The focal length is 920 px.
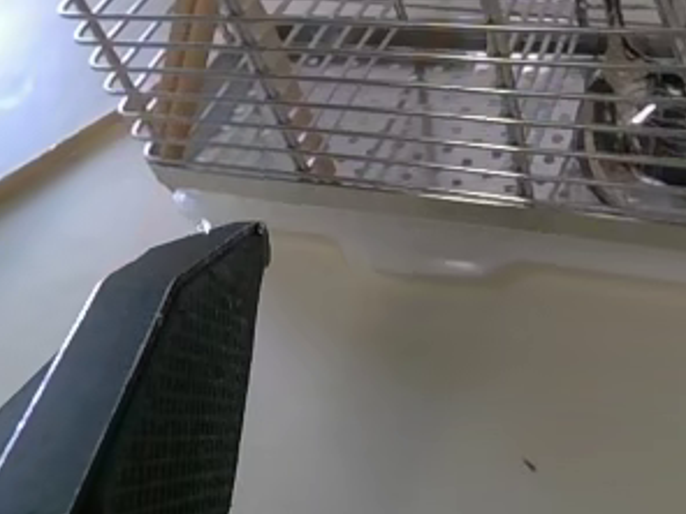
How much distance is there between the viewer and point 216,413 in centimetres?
8.4

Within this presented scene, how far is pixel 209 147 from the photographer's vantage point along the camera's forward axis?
326 mm

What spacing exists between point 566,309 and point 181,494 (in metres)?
0.195

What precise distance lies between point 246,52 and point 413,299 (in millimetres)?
90

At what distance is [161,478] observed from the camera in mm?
69

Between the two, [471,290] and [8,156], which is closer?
[471,290]

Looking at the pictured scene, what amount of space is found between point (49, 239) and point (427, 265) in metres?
0.150

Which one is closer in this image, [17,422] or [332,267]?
[17,422]

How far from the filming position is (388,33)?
31.1cm

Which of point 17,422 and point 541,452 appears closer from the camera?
point 17,422

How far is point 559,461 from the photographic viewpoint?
222 mm

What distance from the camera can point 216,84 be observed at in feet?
1.035

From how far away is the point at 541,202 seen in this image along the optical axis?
0.834 feet

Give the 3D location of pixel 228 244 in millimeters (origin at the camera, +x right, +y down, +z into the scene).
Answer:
(-11, -1, 90)

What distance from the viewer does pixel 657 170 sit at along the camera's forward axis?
0.252 metres

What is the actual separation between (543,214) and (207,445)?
191 millimetres

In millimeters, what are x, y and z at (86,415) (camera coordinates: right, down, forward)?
(-17, 11, 64)

